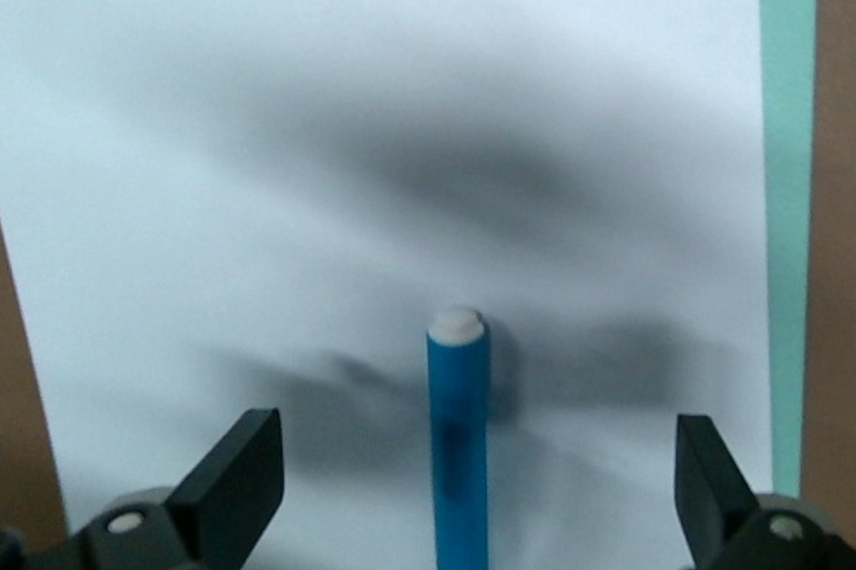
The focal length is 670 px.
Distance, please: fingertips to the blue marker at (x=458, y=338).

1.1 in away.

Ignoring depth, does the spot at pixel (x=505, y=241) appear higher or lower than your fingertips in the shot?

The spot at pixel (x=505, y=241) is higher in the shot.

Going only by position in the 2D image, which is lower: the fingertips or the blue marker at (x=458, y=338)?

In the 2D image, the fingertips appear lower than the blue marker at (x=458, y=338).

